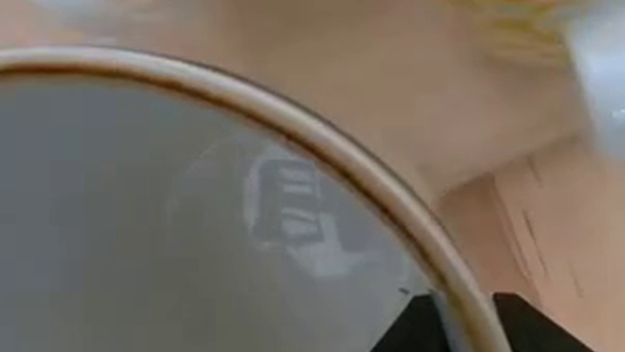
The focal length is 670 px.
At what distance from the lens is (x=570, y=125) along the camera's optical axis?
205 mm

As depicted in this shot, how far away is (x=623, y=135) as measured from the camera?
0.124 m

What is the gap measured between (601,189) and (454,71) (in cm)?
7.5

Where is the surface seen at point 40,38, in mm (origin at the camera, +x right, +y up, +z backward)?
(-105, 54, -284)

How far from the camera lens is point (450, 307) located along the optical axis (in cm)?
7.6

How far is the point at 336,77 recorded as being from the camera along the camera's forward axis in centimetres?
23.6

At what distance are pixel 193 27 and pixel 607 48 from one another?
17.2 cm

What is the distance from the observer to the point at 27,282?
0.125 meters

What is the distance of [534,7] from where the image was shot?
11.9 cm

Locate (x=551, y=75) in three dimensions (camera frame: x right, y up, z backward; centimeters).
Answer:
(7.6, 3.2, -20.7)

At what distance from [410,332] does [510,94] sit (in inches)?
5.60

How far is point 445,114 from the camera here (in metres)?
0.220

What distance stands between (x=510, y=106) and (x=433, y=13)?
41 millimetres

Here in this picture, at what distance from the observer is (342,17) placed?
237 millimetres

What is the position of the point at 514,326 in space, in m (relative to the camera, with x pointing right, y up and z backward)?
(0.027, -0.020, -0.087)

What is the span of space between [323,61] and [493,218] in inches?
3.45

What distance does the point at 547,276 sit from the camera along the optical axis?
9.62 inches
